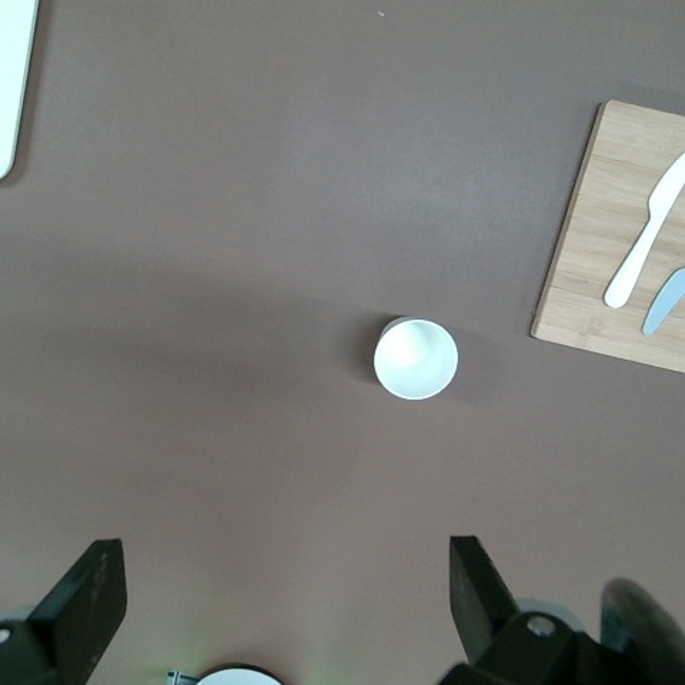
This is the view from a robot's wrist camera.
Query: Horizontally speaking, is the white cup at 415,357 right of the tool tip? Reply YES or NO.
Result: YES
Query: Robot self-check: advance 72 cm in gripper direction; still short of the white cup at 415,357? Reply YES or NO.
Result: NO
